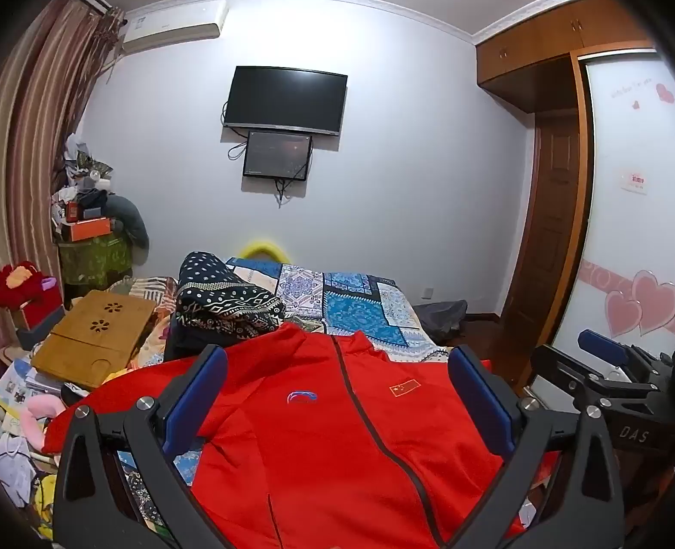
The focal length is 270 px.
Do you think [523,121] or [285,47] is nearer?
[285,47]

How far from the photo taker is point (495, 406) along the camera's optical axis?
6.9 cm

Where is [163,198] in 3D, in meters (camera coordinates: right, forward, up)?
(-1.165, 1.433, 0.502)

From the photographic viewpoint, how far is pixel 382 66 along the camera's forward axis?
4.539 ft

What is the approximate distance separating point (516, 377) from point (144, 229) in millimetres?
2699

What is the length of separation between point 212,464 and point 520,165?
2.659 metres

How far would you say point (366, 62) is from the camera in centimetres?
136.0

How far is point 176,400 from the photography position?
0.229ft

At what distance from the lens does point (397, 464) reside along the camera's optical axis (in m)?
0.282

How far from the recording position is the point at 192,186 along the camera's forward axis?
4.778ft

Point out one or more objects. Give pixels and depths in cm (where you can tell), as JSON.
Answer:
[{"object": "folded dark patterned garment", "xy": [225, 296], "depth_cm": 47.6}, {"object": "wooden lap tray", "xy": [92, 335]}, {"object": "red zip-up jacket", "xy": [320, 438], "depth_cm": 35.1}, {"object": "blue patchwork bedspread", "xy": [359, 305], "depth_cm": 93.5}, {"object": "wardrobe", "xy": [548, 219], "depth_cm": 161.2}]

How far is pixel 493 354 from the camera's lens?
166.5cm

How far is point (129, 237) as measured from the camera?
136.8 cm

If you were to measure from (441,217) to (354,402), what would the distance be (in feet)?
5.528

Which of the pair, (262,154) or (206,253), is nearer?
(206,253)

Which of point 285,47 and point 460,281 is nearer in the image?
point 285,47

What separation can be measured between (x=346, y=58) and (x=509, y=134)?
4.857 feet

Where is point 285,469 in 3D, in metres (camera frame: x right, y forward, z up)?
(-0.068, 0.275, -0.258)
